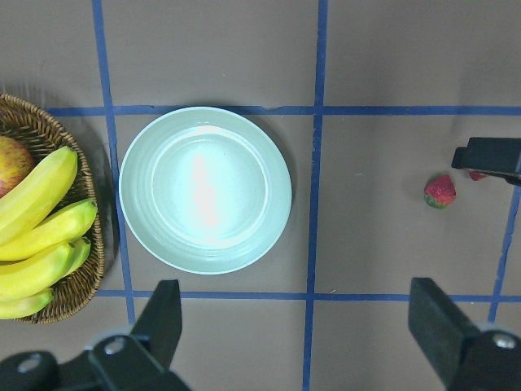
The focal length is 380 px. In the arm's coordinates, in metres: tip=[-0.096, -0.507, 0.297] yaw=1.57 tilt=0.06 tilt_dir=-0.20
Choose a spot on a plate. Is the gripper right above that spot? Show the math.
Plate: at (203, 188)
Going straight down, the gripper lands at: (285, 164)
Error right in the picture ≈ -0.096 m
Error up in the picture ≈ -0.030 m
Picture right, in the arm's axes = (cos(yaw), sin(yaw)) = (cos(1.57), sin(1.57)) = (0.001, 1.000)
Picture up, in the arm's axes = (-sin(yaw), cos(yaw)) = (-1.000, 0.001)
Move = error right · picture right + error up · picture up = -0.096 · (0.001, 1.000) + (-0.030) · (-1.000, 0.001) = (0.030, -0.096) m
Goal = tip + move = (-0.096, -0.507) + (0.030, -0.096) = (-0.066, -0.603) m
Length of the move = √(0.030² + (-0.096)²) = 0.101 m
Lined up (within 0.02 m)? 0.101 ≥ 0.02, so no
